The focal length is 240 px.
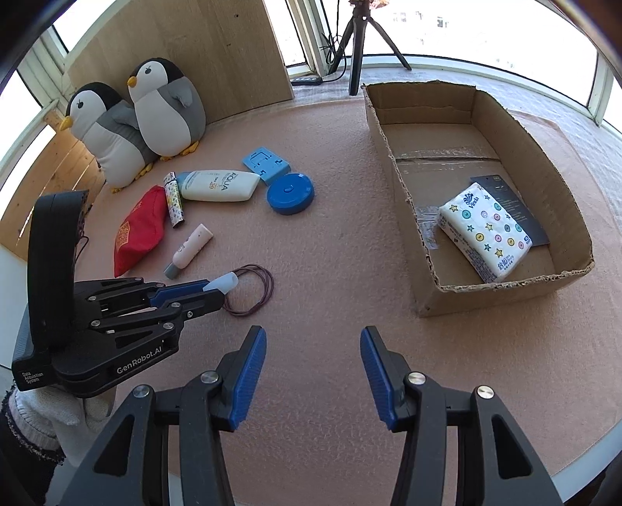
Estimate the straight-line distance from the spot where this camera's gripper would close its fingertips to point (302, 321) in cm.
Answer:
6.3

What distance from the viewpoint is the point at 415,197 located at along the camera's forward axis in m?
0.208

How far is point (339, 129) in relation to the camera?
284mm

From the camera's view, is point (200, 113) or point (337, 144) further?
point (200, 113)

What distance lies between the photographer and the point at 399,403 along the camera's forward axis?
68mm

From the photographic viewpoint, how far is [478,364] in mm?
141

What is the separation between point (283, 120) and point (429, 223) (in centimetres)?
27.9

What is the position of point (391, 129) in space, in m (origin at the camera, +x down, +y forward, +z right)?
(-0.177, 0.254, 0.100)

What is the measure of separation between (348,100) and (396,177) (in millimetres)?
259

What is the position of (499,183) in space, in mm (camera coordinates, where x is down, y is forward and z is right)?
(-93, 189, 203)

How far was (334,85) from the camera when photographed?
1.175 ft

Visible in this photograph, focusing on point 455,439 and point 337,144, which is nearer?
point 455,439

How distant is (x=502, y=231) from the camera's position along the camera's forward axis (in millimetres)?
140

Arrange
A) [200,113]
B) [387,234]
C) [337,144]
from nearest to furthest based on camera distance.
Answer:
[387,234] → [337,144] → [200,113]

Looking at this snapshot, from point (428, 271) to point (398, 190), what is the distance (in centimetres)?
7.2

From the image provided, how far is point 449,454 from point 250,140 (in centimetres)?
44.2

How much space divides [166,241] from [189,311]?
16.7 centimetres

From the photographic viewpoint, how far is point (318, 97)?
1.135ft

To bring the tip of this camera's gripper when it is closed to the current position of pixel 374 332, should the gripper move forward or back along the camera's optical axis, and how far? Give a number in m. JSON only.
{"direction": "back", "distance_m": 0.022}

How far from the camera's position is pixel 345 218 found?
22.1 cm

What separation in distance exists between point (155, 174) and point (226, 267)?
32.5 centimetres

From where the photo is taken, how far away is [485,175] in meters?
0.199

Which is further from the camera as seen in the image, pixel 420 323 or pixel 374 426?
pixel 420 323

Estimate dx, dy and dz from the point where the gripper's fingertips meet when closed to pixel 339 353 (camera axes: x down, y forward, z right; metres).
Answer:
(0.027, 0.044, 0.020)

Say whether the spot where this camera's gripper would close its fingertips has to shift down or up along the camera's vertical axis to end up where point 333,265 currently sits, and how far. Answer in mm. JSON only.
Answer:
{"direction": "up", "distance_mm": 40}

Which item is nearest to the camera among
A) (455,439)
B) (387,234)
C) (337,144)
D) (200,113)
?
(455,439)

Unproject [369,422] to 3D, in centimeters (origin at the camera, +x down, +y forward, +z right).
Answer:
(11.1, 14.6, 4.1)
